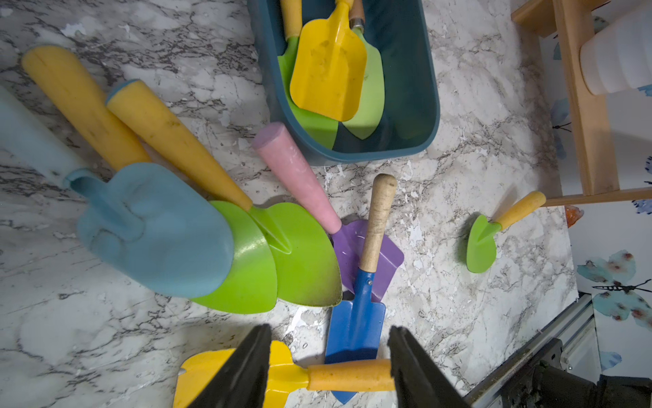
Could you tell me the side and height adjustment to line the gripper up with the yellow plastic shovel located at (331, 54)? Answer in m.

Right by 0.003 m; up by 0.112 m

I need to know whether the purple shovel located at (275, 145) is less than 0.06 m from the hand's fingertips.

Nope

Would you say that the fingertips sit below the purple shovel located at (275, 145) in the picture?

Yep

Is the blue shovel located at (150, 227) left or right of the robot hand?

Left

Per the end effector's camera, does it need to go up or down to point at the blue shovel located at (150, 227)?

Up

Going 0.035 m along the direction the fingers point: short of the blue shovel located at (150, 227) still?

Yep

